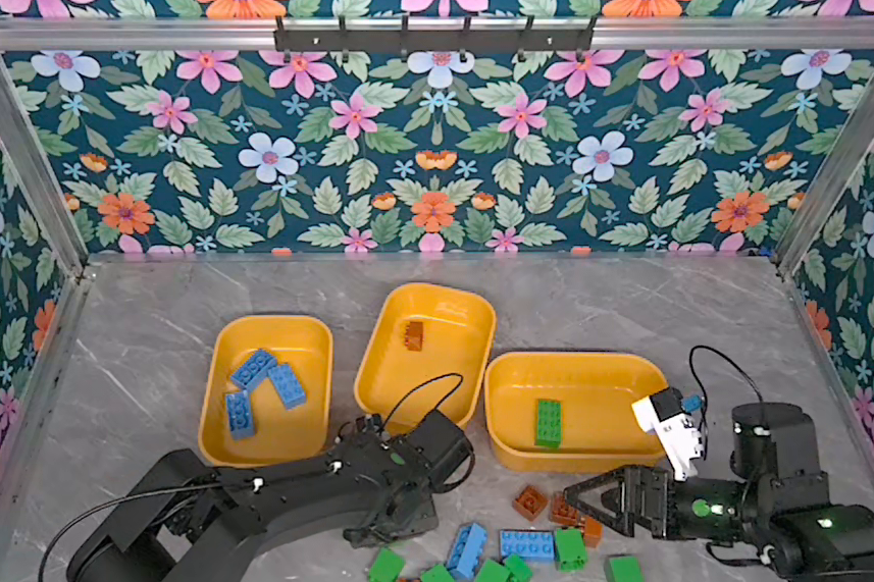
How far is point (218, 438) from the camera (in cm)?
100.7
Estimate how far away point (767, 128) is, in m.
1.08
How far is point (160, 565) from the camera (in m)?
0.49
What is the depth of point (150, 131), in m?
1.08
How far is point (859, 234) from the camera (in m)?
1.09
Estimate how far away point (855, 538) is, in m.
0.57
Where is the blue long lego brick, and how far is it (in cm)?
(262, 361), 106.4 cm
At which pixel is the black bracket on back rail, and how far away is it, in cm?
(460, 43), 93.3 cm
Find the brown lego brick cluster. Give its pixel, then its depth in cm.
(529, 501), 93.8 cm
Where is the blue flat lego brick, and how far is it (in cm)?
(534, 542), 90.2 cm
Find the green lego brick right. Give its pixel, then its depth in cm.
(624, 573), 89.0 cm
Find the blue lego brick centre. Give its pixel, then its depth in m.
(467, 539), 0.890 m
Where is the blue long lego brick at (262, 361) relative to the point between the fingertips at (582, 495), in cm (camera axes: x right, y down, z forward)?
-38.4, -12.7, 28.4
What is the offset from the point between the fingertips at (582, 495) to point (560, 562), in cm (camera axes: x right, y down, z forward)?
0.0, 10.3, 10.7
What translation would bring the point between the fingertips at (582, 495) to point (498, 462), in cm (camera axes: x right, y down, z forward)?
-6.2, 0.0, 19.1
